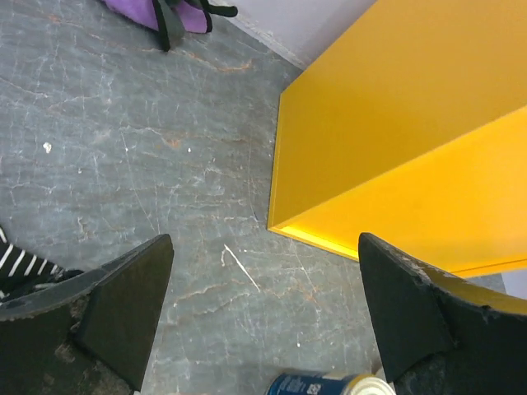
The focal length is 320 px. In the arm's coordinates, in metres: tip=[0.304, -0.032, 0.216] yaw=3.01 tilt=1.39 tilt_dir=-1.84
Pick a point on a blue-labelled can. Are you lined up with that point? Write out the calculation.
Blue-labelled can: at (291, 382)
Going straight down, the gripper lands at: (141, 299)
Error right in the image ≈ 0.154 m
Error up in the image ≈ -0.073 m
Image right, in the arm's axes = (cos(yaw), sin(yaw)) = (cos(3.01), sin(3.01)) = (-0.991, 0.131)
Image up, in the arm's axes = (-sin(yaw), cos(yaw)) = (-0.131, -0.991)
Move = error right × image right + error up × image up = 0.154 × (-0.991, 0.131) + (-0.073) × (-0.131, -0.991) = (-0.143, 0.093) m
Goal = tip + move = (0.304, -0.032) + (-0.143, 0.093) = (0.161, 0.061) m
Length of the move = √((-0.143)² + 0.093²) = 0.171 m
Lined up (within 0.02 m)? 0.171 ≥ 0.02, so no
